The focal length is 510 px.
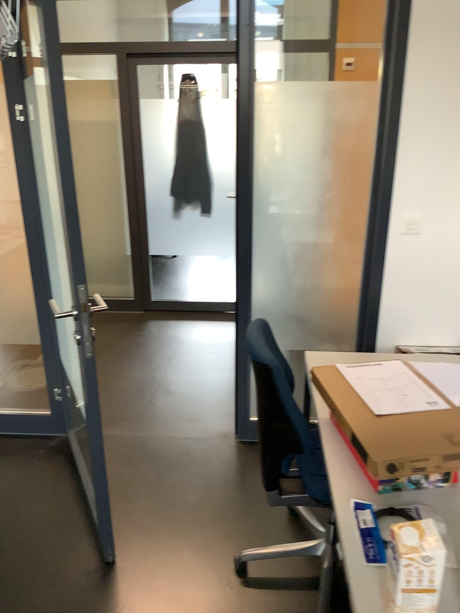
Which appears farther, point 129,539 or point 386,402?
point 129,539

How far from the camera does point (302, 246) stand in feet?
7.84

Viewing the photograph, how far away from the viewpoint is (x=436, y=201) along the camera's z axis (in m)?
2.15

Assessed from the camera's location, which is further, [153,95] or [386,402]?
[153,95]

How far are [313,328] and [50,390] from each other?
141cm

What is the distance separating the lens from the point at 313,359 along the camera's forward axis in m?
1.79

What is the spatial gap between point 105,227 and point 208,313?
117 centimetres

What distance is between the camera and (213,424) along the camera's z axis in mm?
2842

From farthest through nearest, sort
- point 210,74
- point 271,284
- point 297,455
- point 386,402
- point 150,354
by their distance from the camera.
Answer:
point 210,74 → point 150,354 → point 271,284 → point 297,455 → point 386,402

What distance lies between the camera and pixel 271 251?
7.94 ft

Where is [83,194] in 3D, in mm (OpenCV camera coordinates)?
(-1224, -892, 4285)

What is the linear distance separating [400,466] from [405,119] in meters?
1.43

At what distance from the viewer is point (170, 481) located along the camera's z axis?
2371 mm

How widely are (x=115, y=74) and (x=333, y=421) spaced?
11.2 feet

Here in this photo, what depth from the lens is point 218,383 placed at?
3.28 m

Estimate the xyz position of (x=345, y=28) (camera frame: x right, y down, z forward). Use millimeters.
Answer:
(851, -1989, 3729)

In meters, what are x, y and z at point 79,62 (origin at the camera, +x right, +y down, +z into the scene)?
(-1.16, -1.84, 3.93)

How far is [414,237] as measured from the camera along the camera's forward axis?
86.7 inches

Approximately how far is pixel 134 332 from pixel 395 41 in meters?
2.80

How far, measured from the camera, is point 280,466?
69.8 inches

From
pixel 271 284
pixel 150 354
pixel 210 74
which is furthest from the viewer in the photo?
pixel 210 74

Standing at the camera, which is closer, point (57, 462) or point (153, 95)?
point (57, 462)

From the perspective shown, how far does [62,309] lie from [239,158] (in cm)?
103
